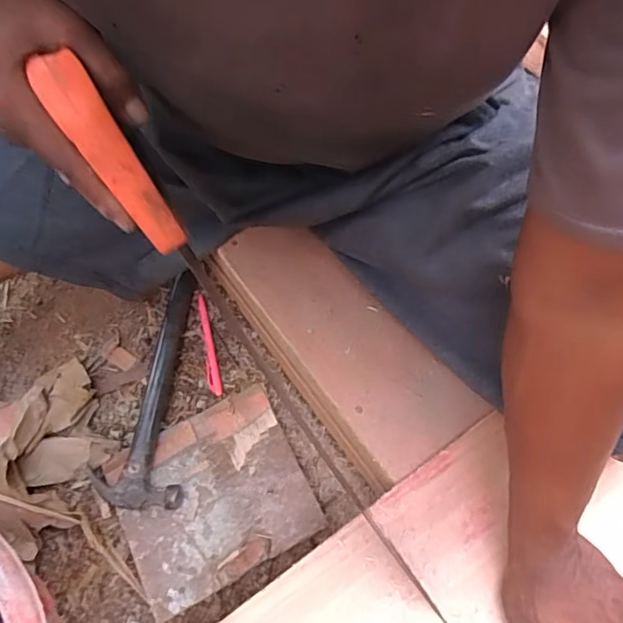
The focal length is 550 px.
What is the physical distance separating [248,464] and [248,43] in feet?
1.489

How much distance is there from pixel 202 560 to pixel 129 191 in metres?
0.414

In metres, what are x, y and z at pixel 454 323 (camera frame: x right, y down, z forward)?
(0.117, 0.010, 0.452)

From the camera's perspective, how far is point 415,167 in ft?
1.378

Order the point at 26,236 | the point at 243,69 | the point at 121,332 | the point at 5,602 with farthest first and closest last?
the point at 121,332
the point at 26,236
the point at 5,602
the point at 243,69

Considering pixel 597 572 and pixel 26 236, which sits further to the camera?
pixel 26 236

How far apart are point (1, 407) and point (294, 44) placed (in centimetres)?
57.5

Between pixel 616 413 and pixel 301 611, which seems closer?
pixel 616 413

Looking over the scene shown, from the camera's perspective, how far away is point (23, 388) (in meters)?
0.658

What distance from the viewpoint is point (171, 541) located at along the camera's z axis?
0.577 m

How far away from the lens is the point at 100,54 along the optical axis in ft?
1.005

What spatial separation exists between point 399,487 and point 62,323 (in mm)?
467

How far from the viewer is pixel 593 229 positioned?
24.4 cm

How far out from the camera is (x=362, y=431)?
50.8 cm

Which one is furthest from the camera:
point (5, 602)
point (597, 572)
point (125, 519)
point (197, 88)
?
point (125, 519)

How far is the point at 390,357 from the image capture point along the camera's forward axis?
532mm

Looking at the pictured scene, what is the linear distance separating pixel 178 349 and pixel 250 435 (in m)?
0.139

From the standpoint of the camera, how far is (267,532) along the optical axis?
57.5 centimetres

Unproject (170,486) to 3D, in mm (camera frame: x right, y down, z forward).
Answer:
(-151, 188, 592)

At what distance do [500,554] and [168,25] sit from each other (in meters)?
0.453

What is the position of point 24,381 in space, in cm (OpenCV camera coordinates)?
(-34.5, 8.4, 66.1)

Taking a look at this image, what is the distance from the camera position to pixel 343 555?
45.9 centimetres

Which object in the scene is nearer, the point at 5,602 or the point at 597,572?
the point at 5,602
